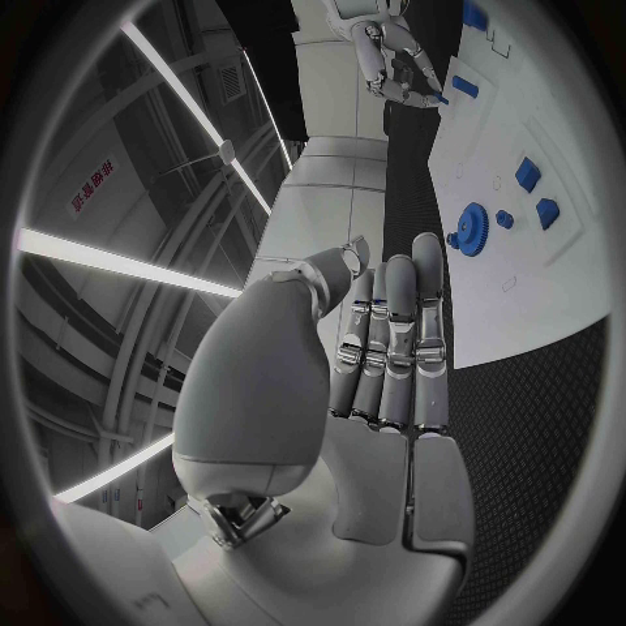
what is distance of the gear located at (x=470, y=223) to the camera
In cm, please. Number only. 17.2
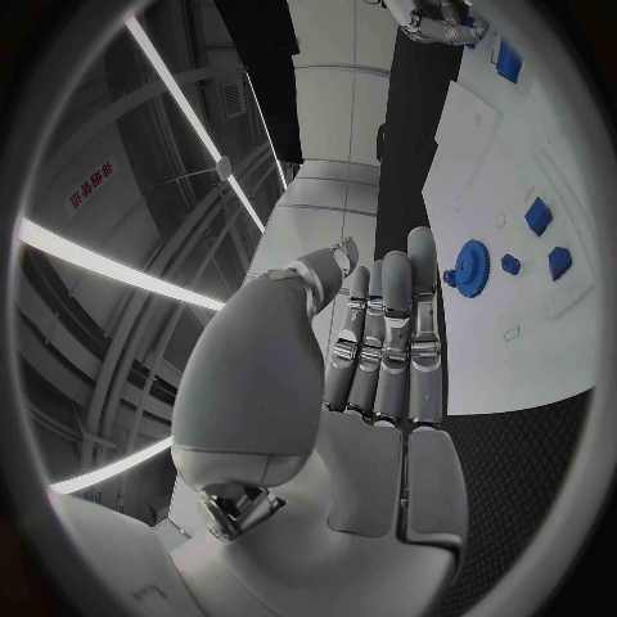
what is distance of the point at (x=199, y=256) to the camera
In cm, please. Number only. 212.9
